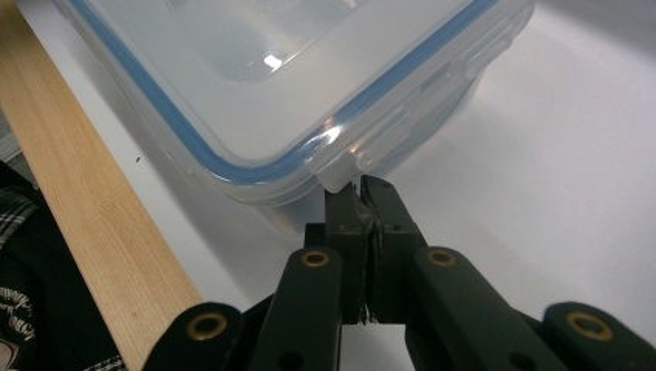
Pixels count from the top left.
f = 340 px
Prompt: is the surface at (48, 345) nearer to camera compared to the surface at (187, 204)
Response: No

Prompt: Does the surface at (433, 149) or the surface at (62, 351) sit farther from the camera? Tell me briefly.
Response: The surface at (62, 351), it's more distant.

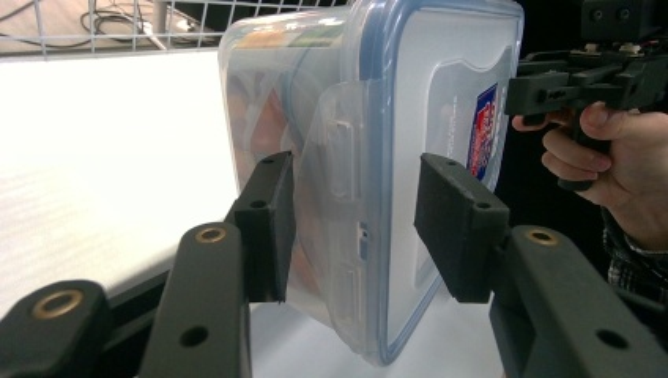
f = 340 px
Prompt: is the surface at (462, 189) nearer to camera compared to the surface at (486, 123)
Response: Yes

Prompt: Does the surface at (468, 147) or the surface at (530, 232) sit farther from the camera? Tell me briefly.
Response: The surface at (468, 147), it's more distant.

